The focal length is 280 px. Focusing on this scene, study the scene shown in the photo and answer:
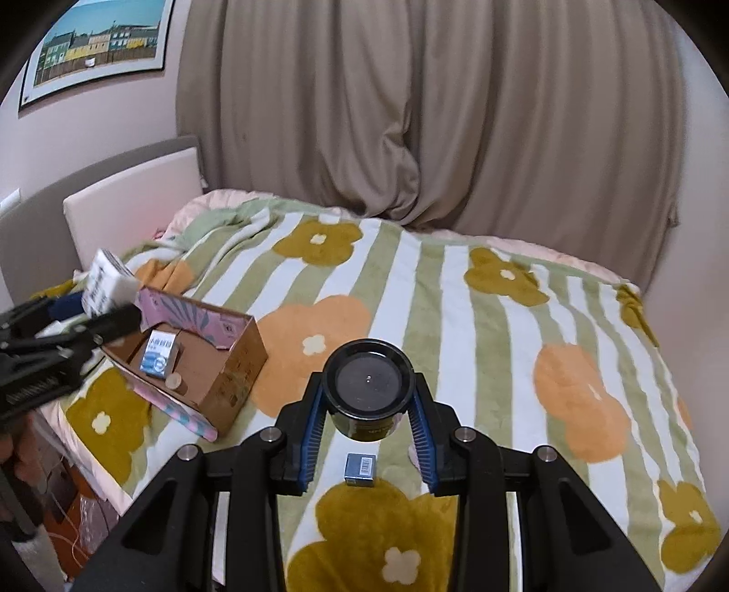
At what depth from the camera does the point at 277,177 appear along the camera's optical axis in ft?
3.481

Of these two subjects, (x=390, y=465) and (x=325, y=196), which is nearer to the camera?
(x=390, y=465)

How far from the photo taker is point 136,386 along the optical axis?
36.8 cm

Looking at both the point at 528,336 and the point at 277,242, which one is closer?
the point at 528,336

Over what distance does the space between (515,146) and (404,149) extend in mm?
407

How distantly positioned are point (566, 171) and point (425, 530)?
111.1cm

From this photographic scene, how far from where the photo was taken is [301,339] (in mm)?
508

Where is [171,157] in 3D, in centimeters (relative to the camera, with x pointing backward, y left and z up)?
(-82.8, 80.7, 63.6)

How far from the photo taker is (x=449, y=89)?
649 millimetres

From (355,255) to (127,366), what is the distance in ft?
2.003

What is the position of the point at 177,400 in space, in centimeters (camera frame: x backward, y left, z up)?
(-29.7, 24.8, -12.0)

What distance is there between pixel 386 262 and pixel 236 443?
568 millimetres

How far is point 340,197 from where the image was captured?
103.5 cm

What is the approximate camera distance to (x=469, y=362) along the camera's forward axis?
0.471 m

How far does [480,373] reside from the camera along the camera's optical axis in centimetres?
45.4

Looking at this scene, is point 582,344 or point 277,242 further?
point 277,242

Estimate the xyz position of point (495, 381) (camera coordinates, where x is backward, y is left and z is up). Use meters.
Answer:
(-0.439, -0.229, -0.126)

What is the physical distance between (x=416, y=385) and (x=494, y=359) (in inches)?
16.82

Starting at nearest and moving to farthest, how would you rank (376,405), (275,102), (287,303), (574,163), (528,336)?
(376,405)
(528,336)
(287,303)
(574,163)
(275,102)

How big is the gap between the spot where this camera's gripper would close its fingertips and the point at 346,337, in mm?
390

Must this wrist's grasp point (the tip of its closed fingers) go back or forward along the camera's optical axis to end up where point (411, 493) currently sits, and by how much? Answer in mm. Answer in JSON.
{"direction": "forward", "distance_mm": 178}

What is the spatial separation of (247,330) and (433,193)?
29.57 inches

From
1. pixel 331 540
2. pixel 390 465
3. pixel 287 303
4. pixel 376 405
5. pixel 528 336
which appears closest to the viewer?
pixel 376 405

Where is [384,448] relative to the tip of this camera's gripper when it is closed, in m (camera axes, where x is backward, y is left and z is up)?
(-0.235, -0.027, -0.162)

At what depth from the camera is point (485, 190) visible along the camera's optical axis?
88.3 cm

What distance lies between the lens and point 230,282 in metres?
0.635

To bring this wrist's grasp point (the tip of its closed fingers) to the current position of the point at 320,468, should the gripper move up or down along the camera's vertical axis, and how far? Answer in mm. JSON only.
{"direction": "down", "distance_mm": 180}
